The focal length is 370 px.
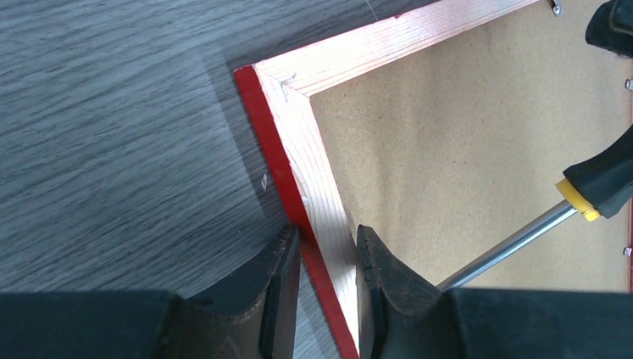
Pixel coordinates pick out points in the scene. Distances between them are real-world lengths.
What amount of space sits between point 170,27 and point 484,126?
156 millimetres

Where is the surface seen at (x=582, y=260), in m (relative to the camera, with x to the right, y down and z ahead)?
(0.216, 0.066, 0.286)

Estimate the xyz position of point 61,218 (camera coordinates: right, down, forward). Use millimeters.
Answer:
(-75, 11, 109)

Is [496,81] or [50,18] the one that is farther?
[496,81]

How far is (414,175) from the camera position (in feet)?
0.558

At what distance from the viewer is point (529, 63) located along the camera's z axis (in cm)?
20.4

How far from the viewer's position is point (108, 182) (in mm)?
114

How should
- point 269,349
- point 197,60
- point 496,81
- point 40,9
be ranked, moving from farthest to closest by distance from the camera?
point 496,81 > point 197,60 > point 40,9 > point 269,349

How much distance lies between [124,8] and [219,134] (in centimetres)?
4.6

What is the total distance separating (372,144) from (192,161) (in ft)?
0.235

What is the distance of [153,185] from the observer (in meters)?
0.121

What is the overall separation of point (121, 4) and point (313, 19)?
2.56 inches

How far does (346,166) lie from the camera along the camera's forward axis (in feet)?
0.487

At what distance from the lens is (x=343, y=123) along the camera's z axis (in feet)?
0.474

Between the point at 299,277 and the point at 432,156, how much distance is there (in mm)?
84

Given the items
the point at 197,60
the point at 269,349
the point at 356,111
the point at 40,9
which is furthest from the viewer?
the point at 356,111

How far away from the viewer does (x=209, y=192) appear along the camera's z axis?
0.131m

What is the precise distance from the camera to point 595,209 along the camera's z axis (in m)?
0.116

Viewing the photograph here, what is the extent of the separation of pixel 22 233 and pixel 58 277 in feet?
0.052

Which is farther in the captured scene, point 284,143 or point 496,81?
point 496,81

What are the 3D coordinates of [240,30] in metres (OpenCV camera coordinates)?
(-0.026, -0.051, 0.128)

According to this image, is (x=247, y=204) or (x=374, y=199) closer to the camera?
(x=247, y=204)

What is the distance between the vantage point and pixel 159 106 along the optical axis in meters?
0.118
